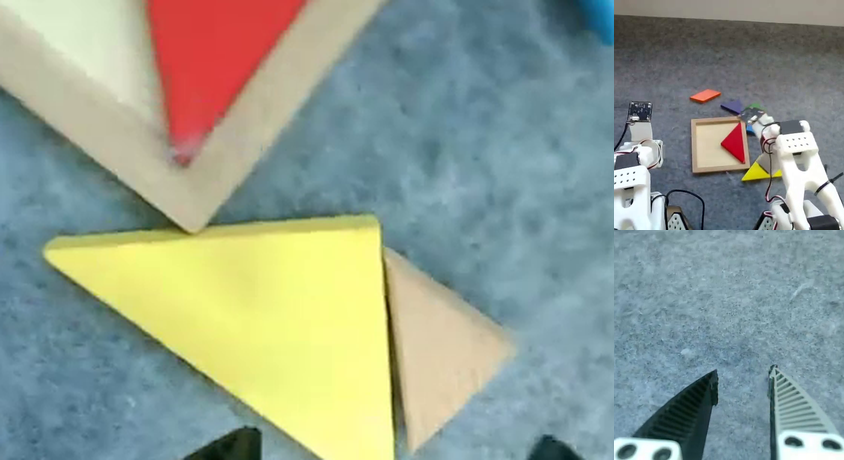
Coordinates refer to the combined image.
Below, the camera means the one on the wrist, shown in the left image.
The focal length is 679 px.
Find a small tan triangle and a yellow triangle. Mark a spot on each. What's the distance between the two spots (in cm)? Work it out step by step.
Small tan triangle: pixel (438, 350), depth ~ 14.3 cm
Yellow triangle: pixel (258, 322), depth ~ 14.2 cm
Offset in the image plane ~ 3.8 cm
Depth offset = 14.3 - 14.2 = 0.1 cm
Distance = sqrt(offset in the image plane**2 + depth offset**2) = sqrt(3.8**2 + 0.1**2) = 3.8 cm
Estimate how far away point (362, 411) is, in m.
0.150
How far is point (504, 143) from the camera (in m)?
0.129
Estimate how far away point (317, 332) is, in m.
0.141
